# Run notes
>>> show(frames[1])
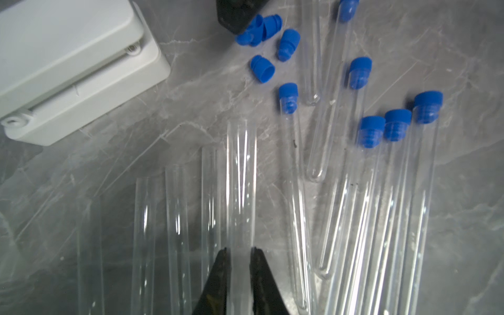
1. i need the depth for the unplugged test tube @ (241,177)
0.145 meters from the camera.
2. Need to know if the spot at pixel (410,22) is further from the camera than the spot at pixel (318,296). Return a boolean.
True
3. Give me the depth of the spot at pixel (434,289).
0.120 meters or so.
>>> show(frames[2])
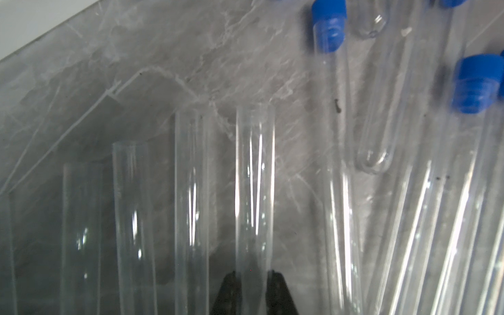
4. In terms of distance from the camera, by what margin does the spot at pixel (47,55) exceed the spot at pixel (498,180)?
by 0.031 meters
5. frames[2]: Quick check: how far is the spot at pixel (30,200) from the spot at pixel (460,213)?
I'd say 0.207 meters.
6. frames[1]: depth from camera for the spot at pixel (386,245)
0.127 meters or so.
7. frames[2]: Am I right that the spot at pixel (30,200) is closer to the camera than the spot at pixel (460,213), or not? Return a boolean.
False
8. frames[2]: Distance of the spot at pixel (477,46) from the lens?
Its depth is about 0.103 meters.
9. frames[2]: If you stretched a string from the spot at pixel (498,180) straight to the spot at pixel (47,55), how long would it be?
Looks like 0.230 meters.
